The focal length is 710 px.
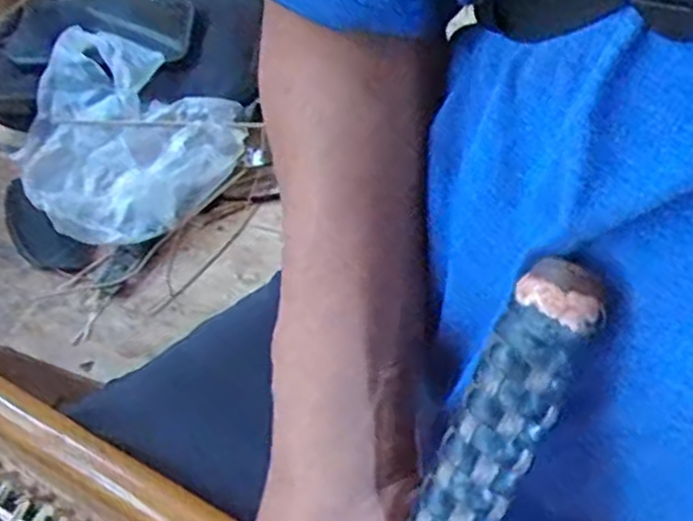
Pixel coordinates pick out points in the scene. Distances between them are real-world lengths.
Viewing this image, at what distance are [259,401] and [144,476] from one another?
0.07m

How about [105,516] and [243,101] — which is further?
[243,101]

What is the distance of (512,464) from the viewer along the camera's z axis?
216 millimetres

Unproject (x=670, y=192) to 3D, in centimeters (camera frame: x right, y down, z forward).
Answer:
(9.2, -1.9, 20.4)

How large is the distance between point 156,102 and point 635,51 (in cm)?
48.5

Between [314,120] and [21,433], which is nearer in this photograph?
[314,120]

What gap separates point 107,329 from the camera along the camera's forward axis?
1.736ft

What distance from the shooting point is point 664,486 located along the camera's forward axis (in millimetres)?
233

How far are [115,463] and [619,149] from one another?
29.0 cm

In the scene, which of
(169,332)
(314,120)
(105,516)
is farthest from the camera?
(169,332)

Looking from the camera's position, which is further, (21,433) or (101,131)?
(101,131)

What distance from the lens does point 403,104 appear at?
0.29 meters

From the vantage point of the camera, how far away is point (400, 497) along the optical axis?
0.24 m

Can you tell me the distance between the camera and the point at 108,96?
60.7cm

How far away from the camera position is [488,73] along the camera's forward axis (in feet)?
0.89

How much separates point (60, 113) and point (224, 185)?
0.490ft

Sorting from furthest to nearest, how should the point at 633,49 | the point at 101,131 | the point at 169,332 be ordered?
the point at 101,131 → the point at 169,332 → the point at 633,49

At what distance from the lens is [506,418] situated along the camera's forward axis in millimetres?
216

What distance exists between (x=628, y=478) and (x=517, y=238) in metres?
0.09

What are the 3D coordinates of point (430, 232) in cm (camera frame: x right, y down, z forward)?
(3.3, -1.1, 28.0)

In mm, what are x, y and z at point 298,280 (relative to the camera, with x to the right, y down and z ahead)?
(-17, 7, 257)

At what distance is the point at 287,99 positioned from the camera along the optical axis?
0.29 metres

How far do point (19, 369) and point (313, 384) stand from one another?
14.30 inches
